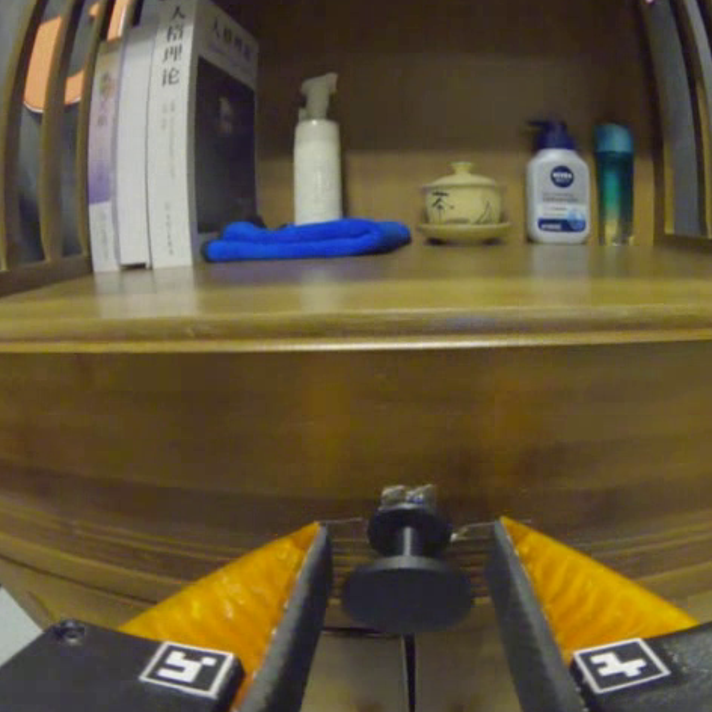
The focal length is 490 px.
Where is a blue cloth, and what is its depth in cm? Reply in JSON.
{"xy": [308, 239], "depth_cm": 34.6}
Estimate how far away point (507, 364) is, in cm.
13.5
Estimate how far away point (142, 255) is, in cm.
32.3
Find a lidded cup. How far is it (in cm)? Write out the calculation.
Location: (463, 198)
Opposite edges: (423, 202), (504, 202)
Apparent span = 504 - 423 = 81 px
True span ≈ 7.1 cm
Depth = focal length × true span / apparent span = 490 × 7.1 / 81 = 43.0 cm
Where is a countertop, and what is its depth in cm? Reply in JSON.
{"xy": [414, 300], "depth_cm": 15.4}
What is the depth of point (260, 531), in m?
0.150
